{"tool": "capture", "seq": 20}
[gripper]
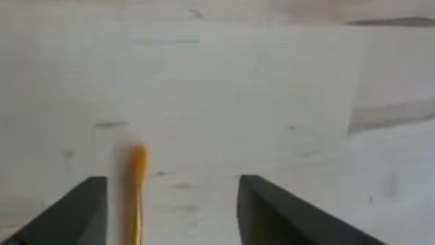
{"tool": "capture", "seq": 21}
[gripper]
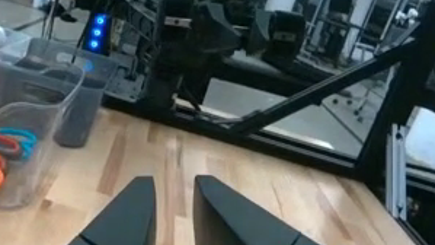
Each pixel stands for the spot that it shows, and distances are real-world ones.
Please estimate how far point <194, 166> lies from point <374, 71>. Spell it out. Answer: Thirteen inches
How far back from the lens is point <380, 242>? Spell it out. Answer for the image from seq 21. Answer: Twenty-four inches
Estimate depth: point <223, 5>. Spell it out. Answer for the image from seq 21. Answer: Twenty-four inches
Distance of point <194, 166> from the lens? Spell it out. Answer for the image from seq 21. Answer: Twenty-five inches
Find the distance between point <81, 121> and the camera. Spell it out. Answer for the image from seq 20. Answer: Five inches
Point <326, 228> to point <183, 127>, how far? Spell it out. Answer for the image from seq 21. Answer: Eleven inches
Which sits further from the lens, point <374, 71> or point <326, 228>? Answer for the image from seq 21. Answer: Point <374, 71>
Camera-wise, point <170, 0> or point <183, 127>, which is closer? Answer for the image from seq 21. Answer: Point <170, 0>
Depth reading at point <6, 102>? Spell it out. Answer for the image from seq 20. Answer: Four inches
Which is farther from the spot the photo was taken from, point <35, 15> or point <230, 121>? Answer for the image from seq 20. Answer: Point <230, 121>
